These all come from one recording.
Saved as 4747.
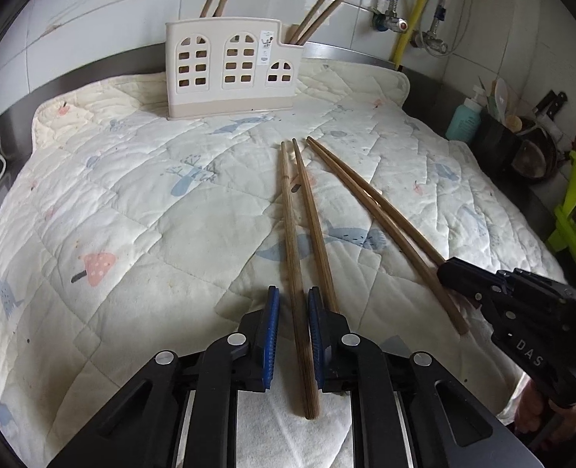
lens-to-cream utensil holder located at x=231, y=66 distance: 24.4 centimeters
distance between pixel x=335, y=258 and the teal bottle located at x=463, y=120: 49.9 centimeters
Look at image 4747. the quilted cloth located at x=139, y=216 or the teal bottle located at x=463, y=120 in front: the quilted cloth
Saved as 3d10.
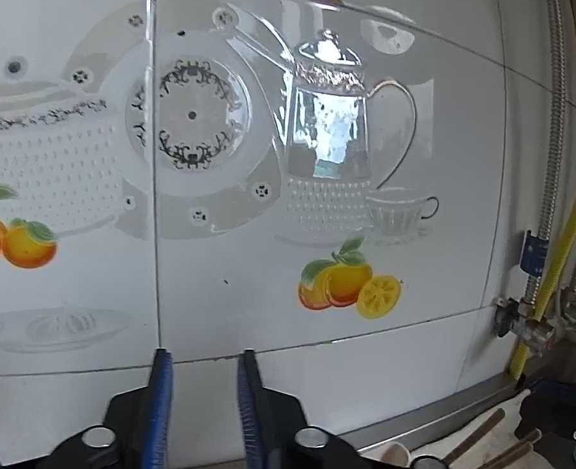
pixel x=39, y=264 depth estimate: 19.8 centimeters
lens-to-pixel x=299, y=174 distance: 25.8 centimeters
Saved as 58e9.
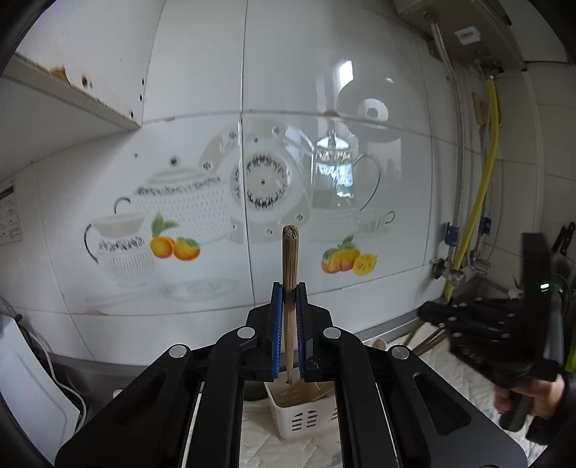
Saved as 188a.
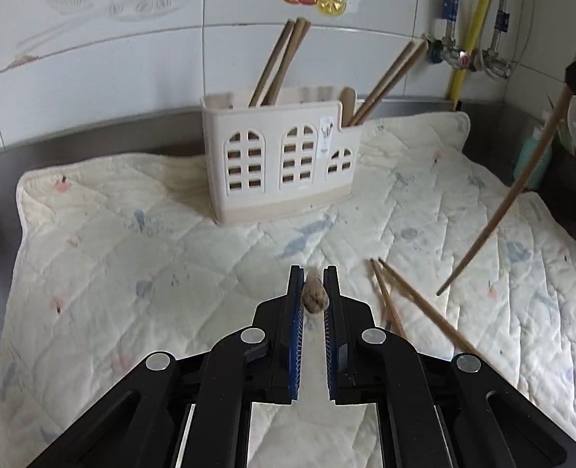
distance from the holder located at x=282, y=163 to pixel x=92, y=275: 24.9 centimeters
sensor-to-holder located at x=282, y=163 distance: 33.7 centimeters
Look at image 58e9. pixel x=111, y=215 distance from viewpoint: 20.8 centimeters
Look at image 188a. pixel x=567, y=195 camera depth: 39.6 centimeters
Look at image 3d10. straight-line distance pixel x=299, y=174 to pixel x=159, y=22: 13.0 centimeters
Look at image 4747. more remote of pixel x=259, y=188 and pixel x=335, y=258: pixel x=259, y=188
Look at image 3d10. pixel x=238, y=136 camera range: 23.5 centimeters
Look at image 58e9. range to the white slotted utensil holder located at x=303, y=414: 21.6 centimeters
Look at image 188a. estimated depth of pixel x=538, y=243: 33.3 centimeters
